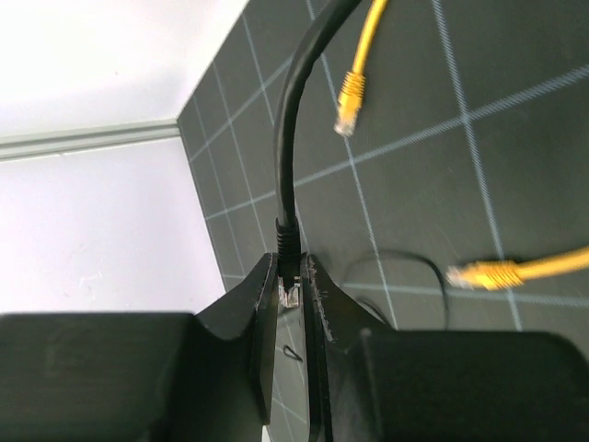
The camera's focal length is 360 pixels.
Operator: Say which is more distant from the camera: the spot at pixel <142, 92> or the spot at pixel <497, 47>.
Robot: spot at pixel <142, 92>
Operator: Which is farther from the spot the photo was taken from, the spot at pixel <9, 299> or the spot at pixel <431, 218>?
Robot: spot at pixel <9, 299>
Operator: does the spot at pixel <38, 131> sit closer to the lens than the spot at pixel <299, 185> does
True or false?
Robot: False.
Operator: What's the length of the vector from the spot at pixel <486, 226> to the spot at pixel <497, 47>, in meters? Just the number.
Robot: 0.097
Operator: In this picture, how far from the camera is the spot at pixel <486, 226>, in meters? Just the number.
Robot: 0.212
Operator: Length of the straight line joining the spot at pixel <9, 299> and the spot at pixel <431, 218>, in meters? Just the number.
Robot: 0.627
